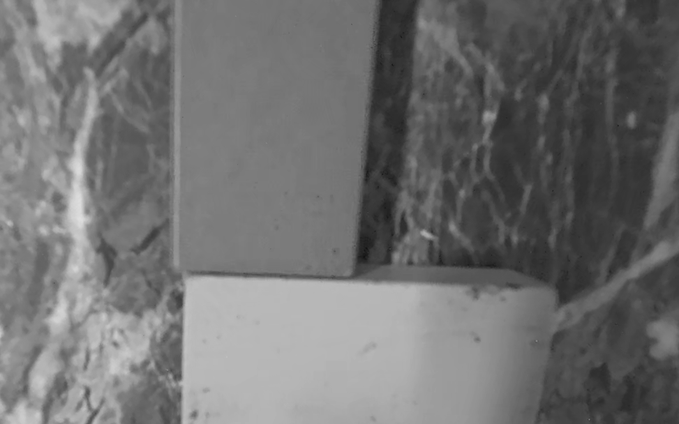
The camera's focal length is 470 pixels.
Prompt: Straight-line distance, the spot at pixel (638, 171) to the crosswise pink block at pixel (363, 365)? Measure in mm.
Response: ~64 millimetres

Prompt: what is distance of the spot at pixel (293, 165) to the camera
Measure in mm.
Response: ~70 millimetres

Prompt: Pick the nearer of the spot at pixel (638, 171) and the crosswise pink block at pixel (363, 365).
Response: the crosswise pink block at pixel (363, 365)

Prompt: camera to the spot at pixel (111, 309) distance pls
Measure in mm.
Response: ~79 millimetres

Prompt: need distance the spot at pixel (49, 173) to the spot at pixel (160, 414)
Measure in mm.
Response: ~46 millimetres

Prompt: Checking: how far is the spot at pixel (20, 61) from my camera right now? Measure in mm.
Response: ~72 millimetres

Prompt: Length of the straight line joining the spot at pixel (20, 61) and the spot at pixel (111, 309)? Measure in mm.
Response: ~41 millimetres

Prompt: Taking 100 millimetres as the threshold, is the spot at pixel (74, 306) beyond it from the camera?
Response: no

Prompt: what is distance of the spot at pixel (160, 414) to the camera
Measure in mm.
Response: ~83 millimetres

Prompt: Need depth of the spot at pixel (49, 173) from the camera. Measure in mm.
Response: ~75 millimetres

